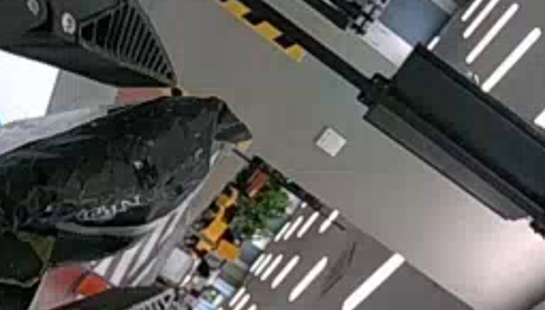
Q1. Please estimate how far the surface at (428, 95) lies from the surface at (462, 140).
a: 0.5 ft
b: 1.5 ft
c: 0.7 ft
d: 1.0 ft
A1. c

Q2. If I'm looking through this camera, how far away is the surface at (428, 95)?
a: 5.8 ft
b: 10.6 ft
c: 19.5 ft
A2. a

Q3. Need depth of the surface at (289, 97) from the camera.
a: 6.0 ft
b: 3.1 ft
c: 8.5 ft
d: 4.3 ft
A3. c

Q4. Depth to the surface at (201, 229), please.
a: 54.0 ft
b: 27.7 ft
A4. b

Q5. How do the surface at (281, 146) and the surface at (462, 140) compare, which is closer to the camera?
a: the surface at (462, 140)
b: the surface at (281, 146)
A5. a

Q6. Which lies at a shorter distance from the camera: the surface at (231, 65) or the surface at (238, 214)?
a: the surface at (238, 214)
b: the surface at (231, 65)
A6. b

Q7. Give me the direct distance from the surface at (201, 229) to the surface at (238, 214).
a: 2.6 ft
b: 4.5 ft
A7. a

